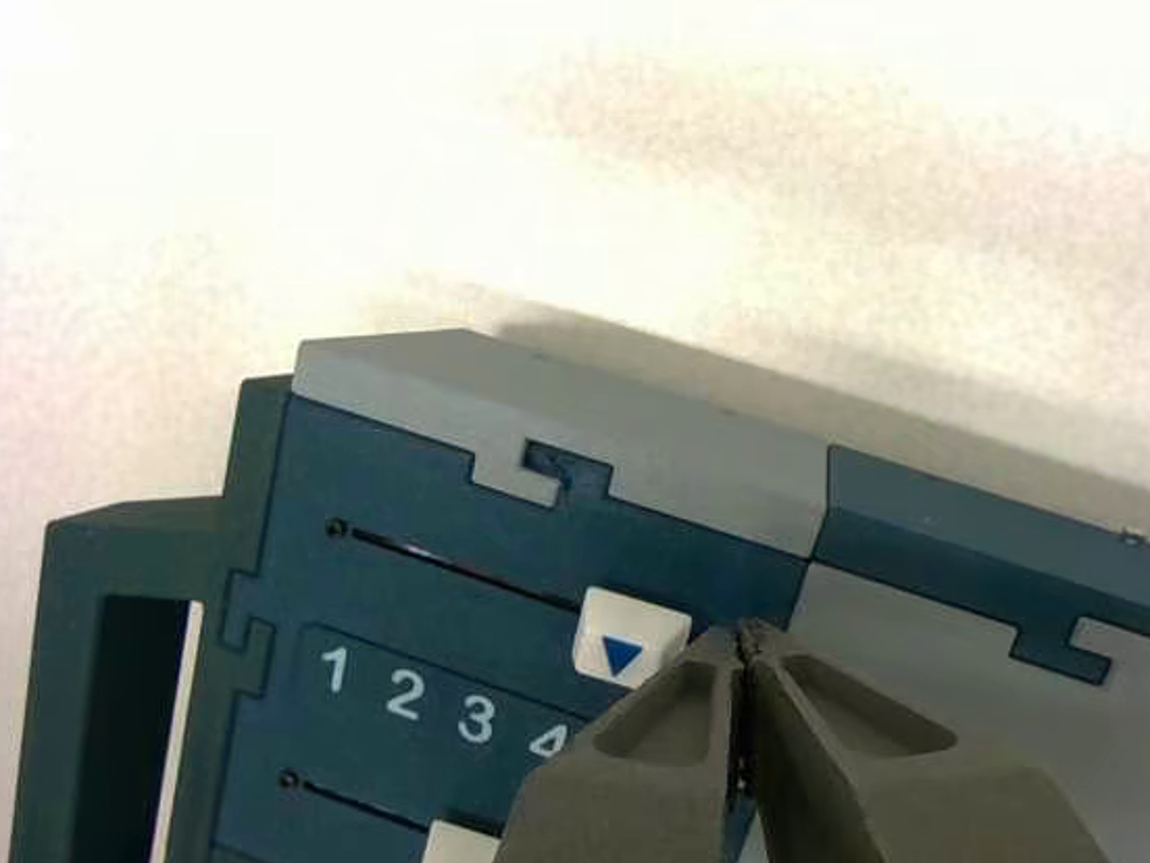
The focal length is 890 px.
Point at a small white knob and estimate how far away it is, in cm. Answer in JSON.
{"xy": [632, 636], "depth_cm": 14.9}
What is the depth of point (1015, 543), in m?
0.161
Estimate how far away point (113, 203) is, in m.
0.250
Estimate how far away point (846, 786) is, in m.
0.078
